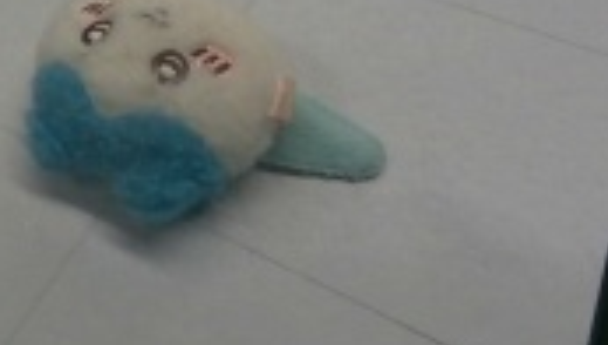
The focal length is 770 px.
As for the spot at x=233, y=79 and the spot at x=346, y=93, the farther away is the spot at x=346, y=93.
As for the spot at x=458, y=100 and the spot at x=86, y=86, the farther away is the spot at x=458, y=100.
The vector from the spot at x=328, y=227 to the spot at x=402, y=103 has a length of 1.6 inches.
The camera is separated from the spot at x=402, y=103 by 8.2 inches.
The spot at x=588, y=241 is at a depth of 7.5 inches.
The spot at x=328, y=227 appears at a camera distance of 7.4 inches.
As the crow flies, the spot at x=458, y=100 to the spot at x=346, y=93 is 1.1 inches.
